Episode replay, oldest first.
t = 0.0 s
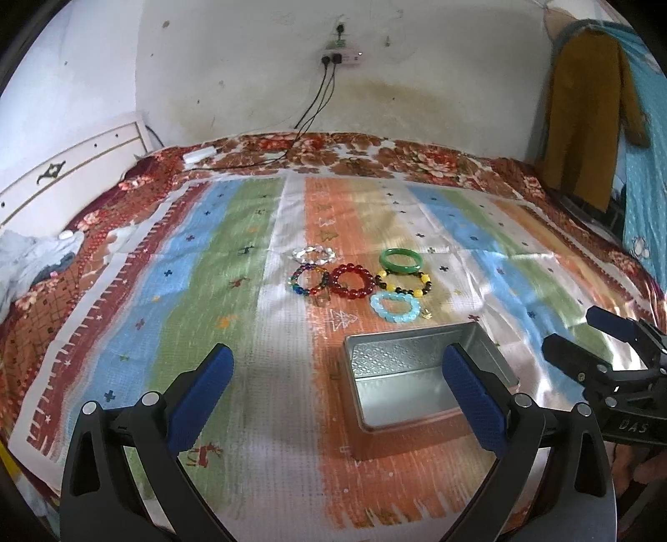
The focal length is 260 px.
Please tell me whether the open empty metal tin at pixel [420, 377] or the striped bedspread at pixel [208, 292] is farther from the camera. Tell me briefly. The striped bedspread, I'd say.
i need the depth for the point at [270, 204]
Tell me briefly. Roughly 56.9 cm.
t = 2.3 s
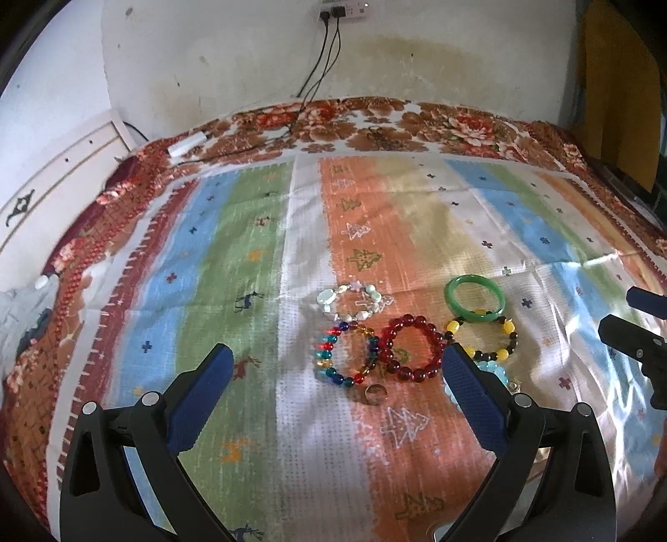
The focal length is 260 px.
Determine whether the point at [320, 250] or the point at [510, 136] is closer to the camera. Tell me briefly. Looks like the point at [320, 250].
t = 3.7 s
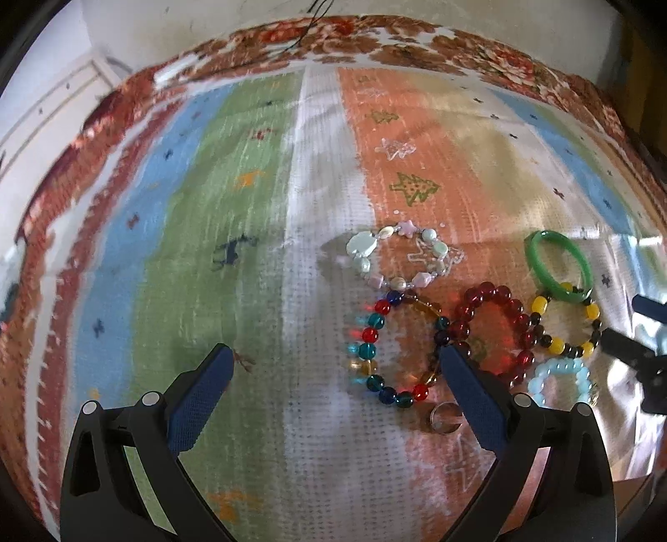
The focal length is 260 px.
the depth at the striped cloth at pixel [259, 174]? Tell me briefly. It's 21.0 cm away.
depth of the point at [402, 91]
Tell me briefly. The depth is 30.3 cm.
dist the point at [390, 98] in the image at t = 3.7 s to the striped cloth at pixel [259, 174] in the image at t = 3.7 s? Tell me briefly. About 22.6 cm apart.
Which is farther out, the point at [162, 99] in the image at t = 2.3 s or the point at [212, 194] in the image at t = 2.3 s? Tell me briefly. That's the point at [162, 99] in the image at t = 2.3 s.
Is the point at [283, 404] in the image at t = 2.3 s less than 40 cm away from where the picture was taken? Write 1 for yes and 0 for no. 1
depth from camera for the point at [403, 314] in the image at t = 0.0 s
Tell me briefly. Estimated at 33.1 cm.
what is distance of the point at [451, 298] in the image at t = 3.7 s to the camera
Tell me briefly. The camera is 15.3 cm from the point at [451, 298] in the image at t = 3.7 s.
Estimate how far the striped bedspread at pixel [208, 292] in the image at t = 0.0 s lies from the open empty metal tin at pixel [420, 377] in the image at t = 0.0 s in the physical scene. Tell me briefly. Best guess: 29.7 cm.
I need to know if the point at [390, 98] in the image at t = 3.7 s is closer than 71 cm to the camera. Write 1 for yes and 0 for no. 1
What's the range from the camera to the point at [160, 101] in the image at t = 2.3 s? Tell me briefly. It's 65.0 cm away.
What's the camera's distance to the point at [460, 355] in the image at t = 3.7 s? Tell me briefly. 9.4 cm or so.
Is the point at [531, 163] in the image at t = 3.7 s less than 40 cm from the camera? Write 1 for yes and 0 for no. 1
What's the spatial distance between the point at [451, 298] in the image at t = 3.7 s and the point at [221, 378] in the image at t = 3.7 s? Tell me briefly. My estimate is 13.9 cm.
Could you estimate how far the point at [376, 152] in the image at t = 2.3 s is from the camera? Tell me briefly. 58.5 cm or so.
